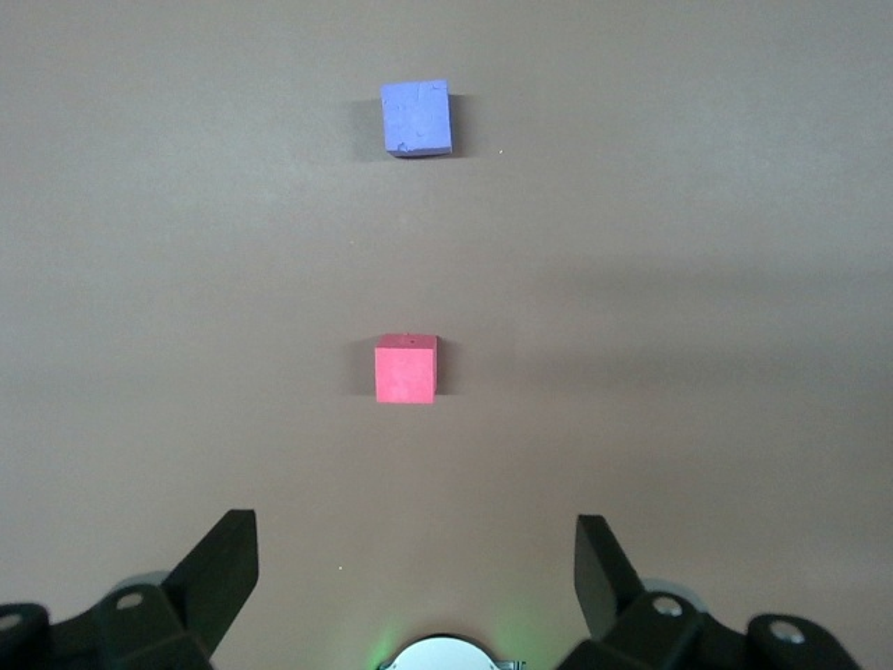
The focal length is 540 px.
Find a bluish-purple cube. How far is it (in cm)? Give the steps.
Position in the image: (413, 105)
Endpoints: (414, 83), (419, 155)
Size in pixels = √((419 - 414)² + (155 - 83)²) = 72 px
Actual size ≈ 6.3 cm
Distance = focal length × actual size / size in pixels = 540 × 6.3 / 72 = 47.2 cm
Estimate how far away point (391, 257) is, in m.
0.585
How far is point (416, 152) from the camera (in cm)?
52.4
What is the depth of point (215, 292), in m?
0.600
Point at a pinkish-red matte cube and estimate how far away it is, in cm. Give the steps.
Position in the image: (405, 356)
Endpoints: (406, 334), (406, 402)
Size in pixels = 402 - 334 = 68 px
Actual size ≈ 7.4 cm
Distance = focal length × actual size / size in pixels = 540 × 7.4 / 68 = 58.8 cm
